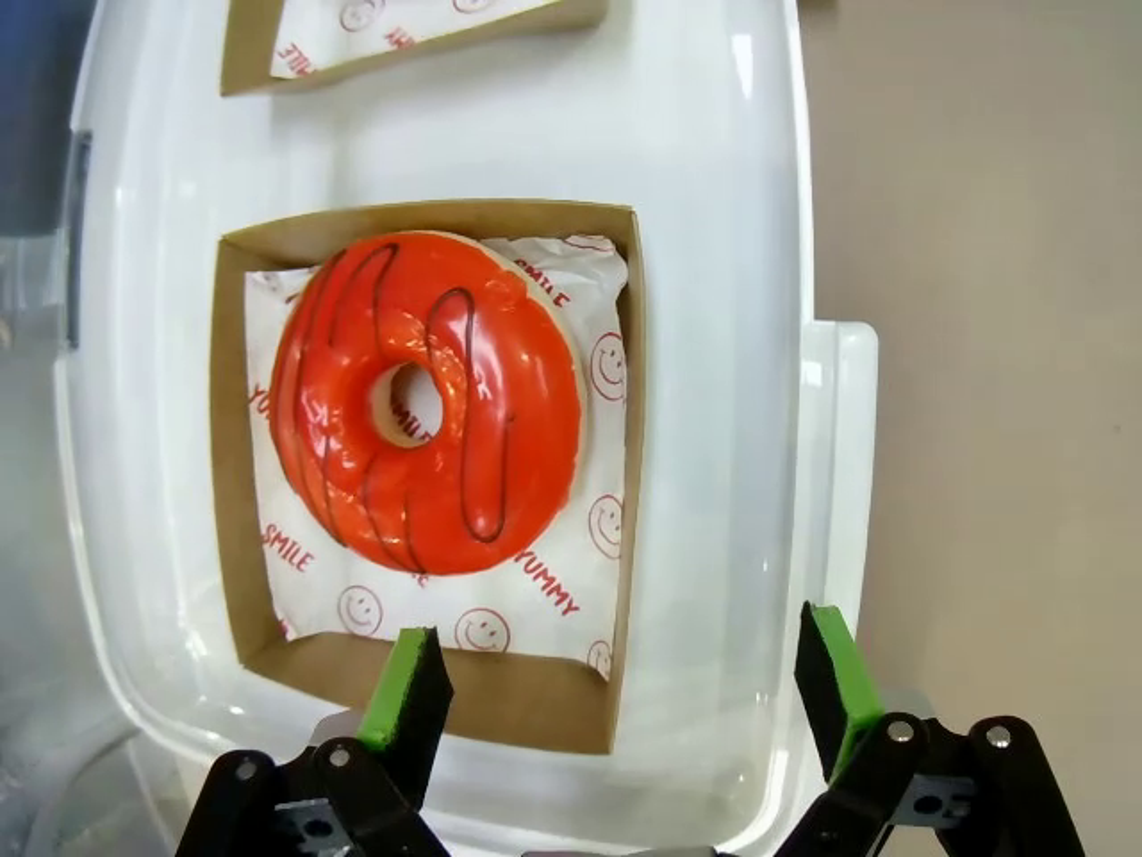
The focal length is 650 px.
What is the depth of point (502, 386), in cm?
15.0
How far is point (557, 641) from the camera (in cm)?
19.5
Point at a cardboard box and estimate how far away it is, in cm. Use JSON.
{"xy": [548, 704], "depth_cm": 18.1}
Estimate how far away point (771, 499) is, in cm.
17.0
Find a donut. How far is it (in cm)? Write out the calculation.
Location: (454, 504)
Edge pixels: (427, 232), (427, 574)
Apparent size = 574 − 232 = 342 px
Actual size ≈ 8.8 cm
Depth = focal length × actual size ÷ apparent size = 650 × 8.8 ÷ 342 = 16.7 cm
